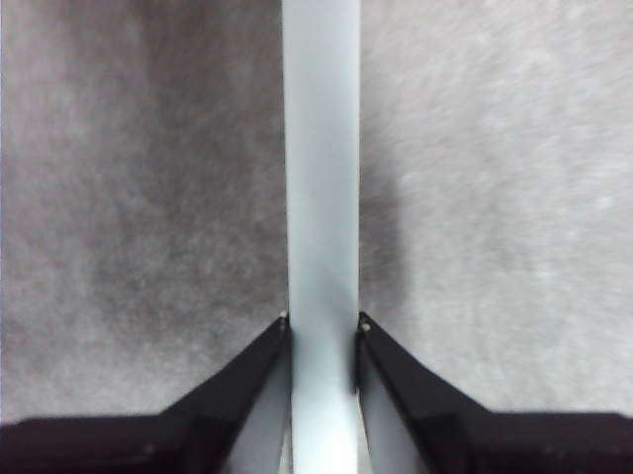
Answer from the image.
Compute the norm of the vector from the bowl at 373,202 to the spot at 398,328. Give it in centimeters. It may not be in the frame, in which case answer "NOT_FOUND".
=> NOT_FOUND
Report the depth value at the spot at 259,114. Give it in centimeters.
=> 14.7 centimetres.
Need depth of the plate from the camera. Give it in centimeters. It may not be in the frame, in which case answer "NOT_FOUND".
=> NOT_FOUND
